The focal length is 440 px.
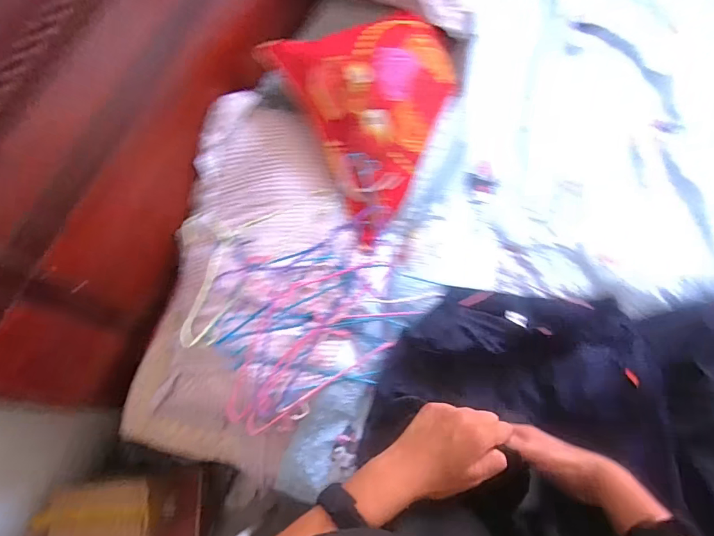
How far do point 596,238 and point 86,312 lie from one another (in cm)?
102.9

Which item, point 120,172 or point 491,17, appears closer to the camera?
point 120,172

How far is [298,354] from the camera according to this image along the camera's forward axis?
0.79m

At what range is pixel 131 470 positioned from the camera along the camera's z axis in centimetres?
121.1

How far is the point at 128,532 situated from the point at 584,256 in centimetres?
115.4

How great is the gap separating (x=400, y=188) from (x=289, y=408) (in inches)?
18.88

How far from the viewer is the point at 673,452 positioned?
0.72 metres

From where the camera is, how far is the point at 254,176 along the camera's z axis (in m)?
0.91

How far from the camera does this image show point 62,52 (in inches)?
24.95

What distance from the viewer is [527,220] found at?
100.0 cm

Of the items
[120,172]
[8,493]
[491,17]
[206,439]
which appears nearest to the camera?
[120,172]

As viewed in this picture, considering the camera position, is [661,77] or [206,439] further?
[661,77]

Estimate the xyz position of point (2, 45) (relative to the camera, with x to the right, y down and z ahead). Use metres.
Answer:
(-0.459, -0.289, 0.567)

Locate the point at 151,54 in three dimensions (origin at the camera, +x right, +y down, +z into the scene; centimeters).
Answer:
(-35.7, -37.0, 76.0)

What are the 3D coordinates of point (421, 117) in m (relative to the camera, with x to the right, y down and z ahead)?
(0.137, -0.320, 0.930)

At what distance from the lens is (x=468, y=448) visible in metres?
0.41

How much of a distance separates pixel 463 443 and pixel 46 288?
0.67m

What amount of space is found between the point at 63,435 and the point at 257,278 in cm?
67.6

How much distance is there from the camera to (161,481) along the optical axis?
4.013 ft

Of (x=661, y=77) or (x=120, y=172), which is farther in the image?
(x=661, y=77)

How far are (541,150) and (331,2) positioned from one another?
0.61m

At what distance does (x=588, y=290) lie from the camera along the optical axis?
0.92 metres

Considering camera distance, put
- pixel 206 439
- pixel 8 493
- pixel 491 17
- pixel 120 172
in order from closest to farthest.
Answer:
pixel 120 172, pixel 206 439, pixel 8 493, pixel 491 17
